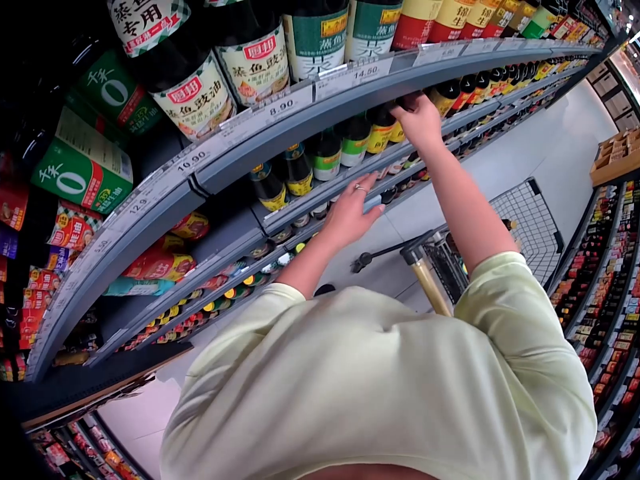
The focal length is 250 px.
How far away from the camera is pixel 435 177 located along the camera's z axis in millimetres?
317

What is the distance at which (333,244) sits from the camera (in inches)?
15.74

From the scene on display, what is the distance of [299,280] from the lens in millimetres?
378

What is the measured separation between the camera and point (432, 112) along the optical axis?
0.311 metres

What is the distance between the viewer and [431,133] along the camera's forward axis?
0.310m

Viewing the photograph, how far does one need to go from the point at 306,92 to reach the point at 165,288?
526mm

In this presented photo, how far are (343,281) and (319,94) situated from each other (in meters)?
1.209

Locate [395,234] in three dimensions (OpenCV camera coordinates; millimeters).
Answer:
(446, -35, 1404)

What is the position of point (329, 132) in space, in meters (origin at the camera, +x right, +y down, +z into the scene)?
(0.014, -0.183, 0.391)

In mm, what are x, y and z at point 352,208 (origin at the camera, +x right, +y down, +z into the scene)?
(54, -53, 401)

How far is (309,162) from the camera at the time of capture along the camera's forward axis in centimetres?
44.1

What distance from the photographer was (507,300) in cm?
20.9

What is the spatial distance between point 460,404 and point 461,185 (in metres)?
0.268

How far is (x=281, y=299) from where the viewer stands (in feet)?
1.150

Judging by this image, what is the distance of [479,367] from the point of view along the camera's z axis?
162mm

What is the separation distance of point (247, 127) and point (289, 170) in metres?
0.219

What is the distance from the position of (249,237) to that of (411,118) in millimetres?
407
